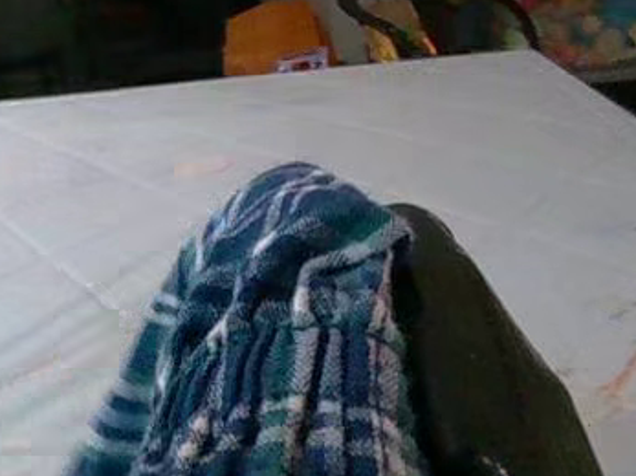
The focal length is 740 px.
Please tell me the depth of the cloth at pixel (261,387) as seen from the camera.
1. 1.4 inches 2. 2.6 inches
2
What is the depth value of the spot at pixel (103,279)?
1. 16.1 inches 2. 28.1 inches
1
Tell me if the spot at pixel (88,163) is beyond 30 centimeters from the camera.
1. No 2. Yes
2
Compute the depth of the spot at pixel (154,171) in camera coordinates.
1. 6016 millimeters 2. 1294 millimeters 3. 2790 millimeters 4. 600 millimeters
4
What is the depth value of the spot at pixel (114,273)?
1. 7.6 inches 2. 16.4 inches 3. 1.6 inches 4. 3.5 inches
2
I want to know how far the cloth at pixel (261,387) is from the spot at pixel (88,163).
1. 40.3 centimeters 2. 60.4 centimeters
2
